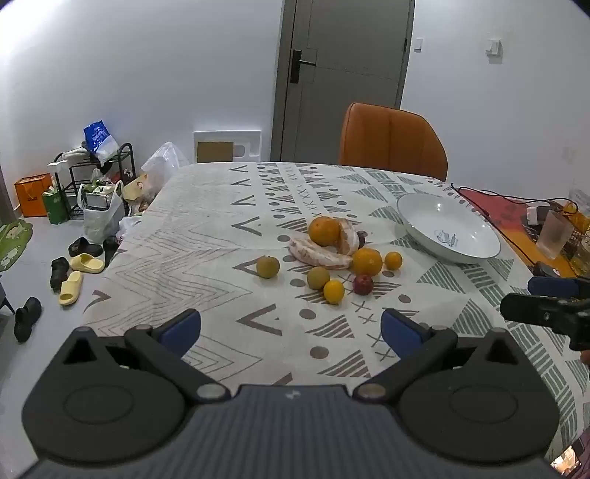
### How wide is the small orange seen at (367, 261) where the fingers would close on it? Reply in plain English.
The small orange seen at (367, 261) measures 0.038 meters across.

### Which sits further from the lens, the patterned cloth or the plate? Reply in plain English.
Of the plate and the patterned cloth, the more distant from the viewpoint is the plate.

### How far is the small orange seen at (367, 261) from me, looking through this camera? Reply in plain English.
The small orange seen at (367, 261) appears at a camera distance of 0.321 meters.

